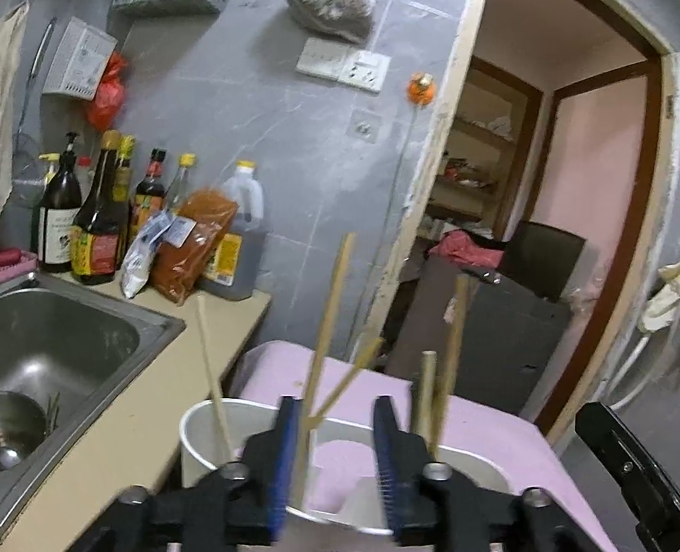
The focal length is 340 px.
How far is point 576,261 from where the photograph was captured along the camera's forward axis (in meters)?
1.081

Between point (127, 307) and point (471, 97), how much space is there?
2.115 meters

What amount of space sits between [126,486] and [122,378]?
14.4cm

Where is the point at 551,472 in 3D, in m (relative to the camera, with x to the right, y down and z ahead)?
(0.310, 0.269, 0.357)

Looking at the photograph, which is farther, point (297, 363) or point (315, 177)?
point (315, 177)

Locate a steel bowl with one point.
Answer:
(1, 435)

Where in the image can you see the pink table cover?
(497,435)

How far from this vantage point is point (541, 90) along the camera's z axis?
1.632 m

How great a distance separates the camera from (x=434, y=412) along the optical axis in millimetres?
180

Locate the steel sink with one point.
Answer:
(32, 335)

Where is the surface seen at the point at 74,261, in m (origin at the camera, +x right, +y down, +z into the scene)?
(-0.464, -0.042, 0.465)

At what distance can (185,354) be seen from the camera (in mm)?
396

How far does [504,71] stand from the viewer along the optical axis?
1632mm

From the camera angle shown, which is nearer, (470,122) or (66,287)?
(66,287)

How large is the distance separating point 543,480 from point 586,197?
1345 mm

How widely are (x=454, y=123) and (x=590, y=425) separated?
204.9 centimetres

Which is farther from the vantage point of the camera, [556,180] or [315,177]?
[556,180]

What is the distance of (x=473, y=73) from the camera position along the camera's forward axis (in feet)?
5.616

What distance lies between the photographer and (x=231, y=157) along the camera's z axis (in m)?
0.635

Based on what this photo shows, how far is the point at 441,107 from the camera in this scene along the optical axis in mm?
621
